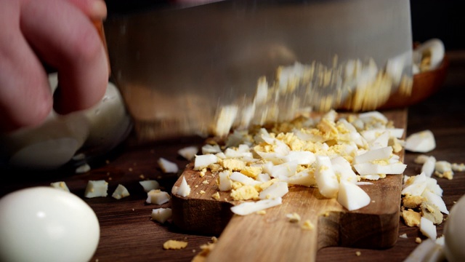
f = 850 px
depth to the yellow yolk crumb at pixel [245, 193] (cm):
46.8
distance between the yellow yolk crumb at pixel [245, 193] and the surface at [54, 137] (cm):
15.0
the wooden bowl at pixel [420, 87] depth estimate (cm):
65.7
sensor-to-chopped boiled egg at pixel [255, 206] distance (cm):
45.7
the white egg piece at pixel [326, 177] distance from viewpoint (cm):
46.5
